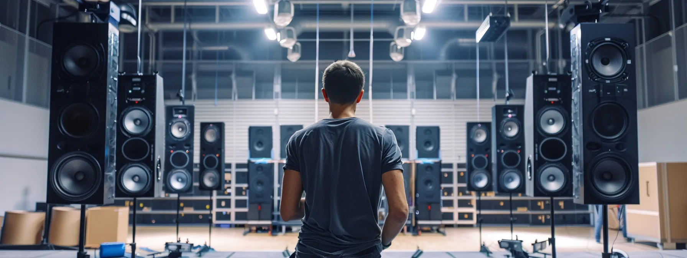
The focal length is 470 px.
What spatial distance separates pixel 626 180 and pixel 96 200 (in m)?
3.51

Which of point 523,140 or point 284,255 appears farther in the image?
point 523,140

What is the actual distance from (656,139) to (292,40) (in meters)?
6.22

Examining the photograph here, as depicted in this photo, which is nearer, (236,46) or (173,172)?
(173,172)

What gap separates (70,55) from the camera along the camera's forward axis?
10.5ft

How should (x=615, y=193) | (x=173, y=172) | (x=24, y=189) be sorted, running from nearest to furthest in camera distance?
(x=615, y=193) < (x=173, y=172) < (x=24, y=189)

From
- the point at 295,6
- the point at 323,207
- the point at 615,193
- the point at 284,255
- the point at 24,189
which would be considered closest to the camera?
the point at 323,207

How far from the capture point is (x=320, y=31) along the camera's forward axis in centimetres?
970

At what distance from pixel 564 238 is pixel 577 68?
522 centimetres

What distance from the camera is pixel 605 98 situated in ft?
10.0

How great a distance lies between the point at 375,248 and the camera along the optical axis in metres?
1.28

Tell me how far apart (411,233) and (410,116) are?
2657 mm

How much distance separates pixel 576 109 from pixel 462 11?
6365mm

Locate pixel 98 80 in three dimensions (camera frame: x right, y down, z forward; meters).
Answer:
(-1.67, -0.33, 3.18)

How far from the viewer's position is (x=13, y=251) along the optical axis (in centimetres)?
479

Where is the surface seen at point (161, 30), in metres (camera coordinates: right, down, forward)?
(-3.50, -1.90, 8.94)

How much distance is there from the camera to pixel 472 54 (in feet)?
32.7

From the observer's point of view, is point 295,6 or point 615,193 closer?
point 615,193

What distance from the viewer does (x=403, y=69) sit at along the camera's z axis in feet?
32.6

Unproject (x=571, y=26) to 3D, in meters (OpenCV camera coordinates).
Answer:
(3.99, -1.78, 8.12)

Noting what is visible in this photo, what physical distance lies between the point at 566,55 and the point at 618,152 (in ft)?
25.3

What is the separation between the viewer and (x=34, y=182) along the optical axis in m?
7.07

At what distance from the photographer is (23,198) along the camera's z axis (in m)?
6.80
